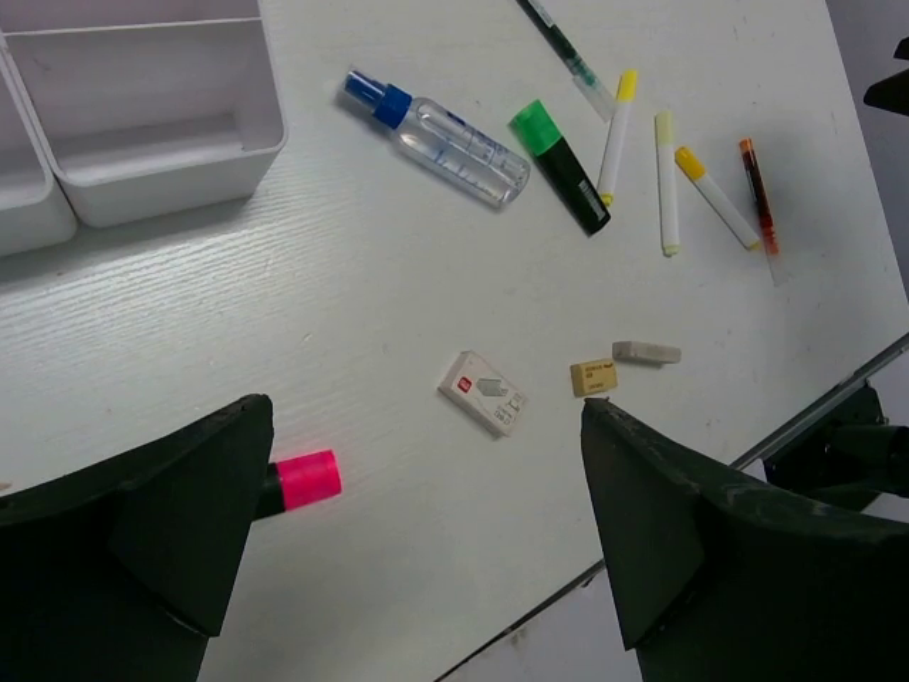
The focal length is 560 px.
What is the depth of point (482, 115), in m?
0.39
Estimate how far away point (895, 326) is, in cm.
64.0
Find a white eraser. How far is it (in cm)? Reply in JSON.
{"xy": [472, 384], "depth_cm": 35.4}
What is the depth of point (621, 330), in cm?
43.7
